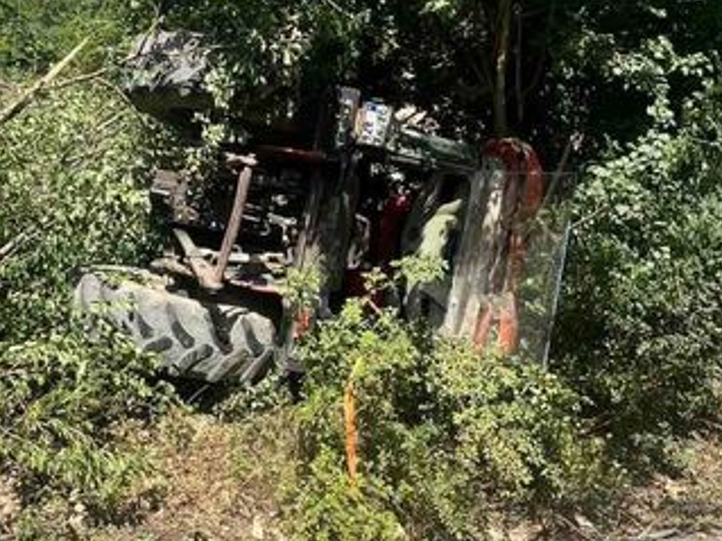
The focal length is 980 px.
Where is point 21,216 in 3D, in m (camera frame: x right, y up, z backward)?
(-1.79, 0.29, -5.10)

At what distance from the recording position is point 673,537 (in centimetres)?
468

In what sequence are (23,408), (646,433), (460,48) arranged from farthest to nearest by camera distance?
(460,48)
(646,433)
(23,408)

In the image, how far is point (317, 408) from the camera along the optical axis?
4.52m

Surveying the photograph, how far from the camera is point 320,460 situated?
14.3 ft

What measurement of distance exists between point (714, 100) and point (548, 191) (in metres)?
1.10

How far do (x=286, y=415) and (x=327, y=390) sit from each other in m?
0.51

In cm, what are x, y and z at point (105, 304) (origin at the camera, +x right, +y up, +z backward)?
(-127, -17, -482)

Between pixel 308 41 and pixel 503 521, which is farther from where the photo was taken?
pixel 308 41

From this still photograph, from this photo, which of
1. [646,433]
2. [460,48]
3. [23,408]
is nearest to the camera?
[23,408]

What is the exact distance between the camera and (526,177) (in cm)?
541

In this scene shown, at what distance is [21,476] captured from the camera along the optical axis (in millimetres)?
4553

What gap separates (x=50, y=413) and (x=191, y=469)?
0.73 metres

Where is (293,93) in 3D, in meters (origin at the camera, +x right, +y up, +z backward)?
(-0.42, 1.10, -6.05)

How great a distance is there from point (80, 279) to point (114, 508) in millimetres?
1315

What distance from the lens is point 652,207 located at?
5.39m

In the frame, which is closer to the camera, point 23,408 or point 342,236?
point 23,408

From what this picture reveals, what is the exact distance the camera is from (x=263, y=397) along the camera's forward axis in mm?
5318

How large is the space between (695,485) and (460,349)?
157 cm

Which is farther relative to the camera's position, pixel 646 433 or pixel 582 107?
pixel 582 107

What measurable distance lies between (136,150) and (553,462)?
3054mm

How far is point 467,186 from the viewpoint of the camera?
565cm

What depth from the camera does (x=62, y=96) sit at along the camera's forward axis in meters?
5.67
